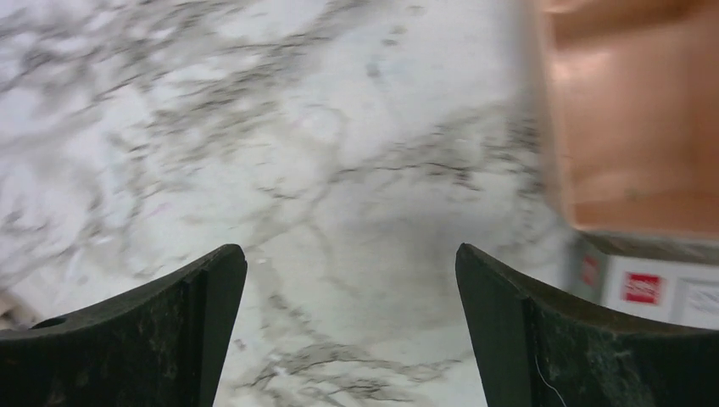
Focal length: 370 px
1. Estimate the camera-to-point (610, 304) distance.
Roughly 15.2 centimetres.
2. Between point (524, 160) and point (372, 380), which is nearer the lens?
Should be point (524, 160).
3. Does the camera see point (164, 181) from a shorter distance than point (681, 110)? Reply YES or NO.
NO
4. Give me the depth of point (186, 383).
About 10.1 centimetres from the camera.
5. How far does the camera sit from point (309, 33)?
Close to 19.9 centimetres.
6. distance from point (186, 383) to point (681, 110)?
I get 21.4 centimetres.
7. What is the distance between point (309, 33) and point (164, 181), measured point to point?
Straight line: 13.4 centimetres.
